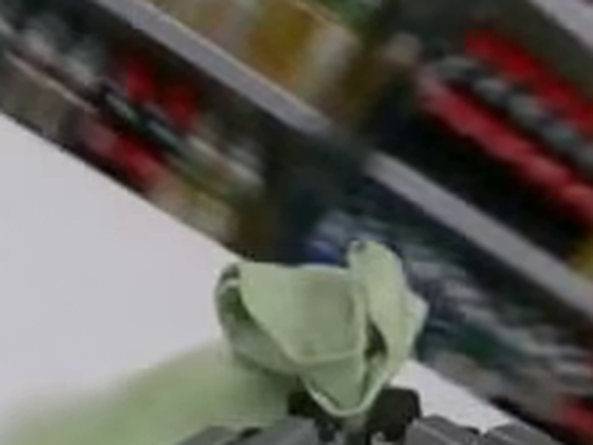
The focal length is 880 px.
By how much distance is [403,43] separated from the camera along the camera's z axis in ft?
3.96

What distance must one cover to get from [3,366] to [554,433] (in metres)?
1.38

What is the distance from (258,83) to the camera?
1.29 meters

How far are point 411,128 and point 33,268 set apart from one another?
969mm

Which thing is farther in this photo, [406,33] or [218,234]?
[218,234]

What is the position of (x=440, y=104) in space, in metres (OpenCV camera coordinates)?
(0.223, -0.183, 1.348)

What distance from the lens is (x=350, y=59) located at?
1.31m

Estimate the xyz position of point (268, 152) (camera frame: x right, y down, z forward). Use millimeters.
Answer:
(-46, -117, 1441)

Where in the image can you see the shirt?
[319,324]

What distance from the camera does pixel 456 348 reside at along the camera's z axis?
1518 mm

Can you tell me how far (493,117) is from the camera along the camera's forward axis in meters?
1.38

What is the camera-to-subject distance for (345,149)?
4.140ft

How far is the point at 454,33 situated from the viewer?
1.20 m

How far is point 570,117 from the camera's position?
4.601 ft

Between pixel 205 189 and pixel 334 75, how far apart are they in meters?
0.27

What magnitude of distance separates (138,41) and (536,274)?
0.77 meters
